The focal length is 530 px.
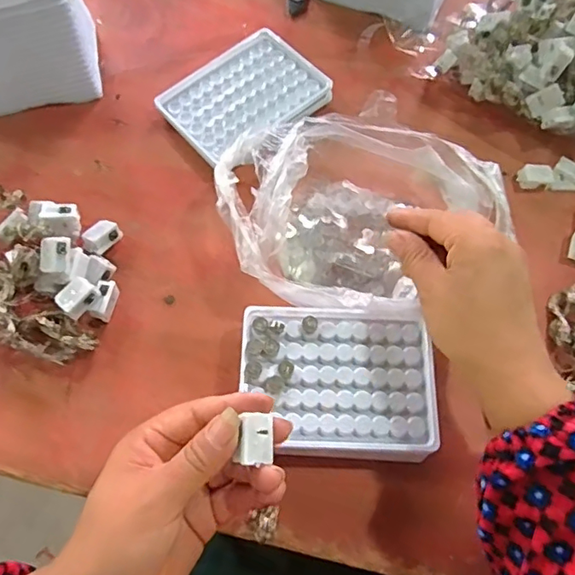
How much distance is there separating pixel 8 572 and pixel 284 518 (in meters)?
0.162

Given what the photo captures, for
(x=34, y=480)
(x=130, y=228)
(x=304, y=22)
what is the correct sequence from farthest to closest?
(x=304, y=22)
(x=130, y=228)
(x=34, y=480)

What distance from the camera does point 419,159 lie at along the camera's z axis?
41.9cm

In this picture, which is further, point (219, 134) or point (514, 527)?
point (219, 134)

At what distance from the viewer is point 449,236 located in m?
0.322

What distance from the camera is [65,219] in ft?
1.298

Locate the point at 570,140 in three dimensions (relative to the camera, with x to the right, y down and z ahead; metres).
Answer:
(0.255, -0.133, 0.480)

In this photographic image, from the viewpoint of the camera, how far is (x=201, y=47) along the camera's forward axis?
50.6 cm

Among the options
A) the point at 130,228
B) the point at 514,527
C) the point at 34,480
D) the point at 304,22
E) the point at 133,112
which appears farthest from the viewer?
the point at 304,22

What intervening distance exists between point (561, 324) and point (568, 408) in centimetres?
14.8

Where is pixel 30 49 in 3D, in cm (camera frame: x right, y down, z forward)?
(-20.8, -19.2, 42.9)

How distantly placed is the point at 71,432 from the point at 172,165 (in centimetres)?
23.3

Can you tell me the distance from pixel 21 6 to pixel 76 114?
0.095 m

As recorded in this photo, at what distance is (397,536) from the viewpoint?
351 mm

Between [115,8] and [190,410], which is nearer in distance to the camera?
[190,410]

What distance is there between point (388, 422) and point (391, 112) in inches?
8.97

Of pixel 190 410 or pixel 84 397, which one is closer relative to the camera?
pixel 190 410

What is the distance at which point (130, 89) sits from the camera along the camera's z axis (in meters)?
0.487

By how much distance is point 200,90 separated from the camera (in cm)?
47.3

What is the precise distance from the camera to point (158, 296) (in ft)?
1.340

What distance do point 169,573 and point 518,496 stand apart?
0.621 feet

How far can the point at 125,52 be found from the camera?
503 mm

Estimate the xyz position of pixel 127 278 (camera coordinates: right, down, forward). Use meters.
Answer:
(-0.125, -0.007, 0.414)
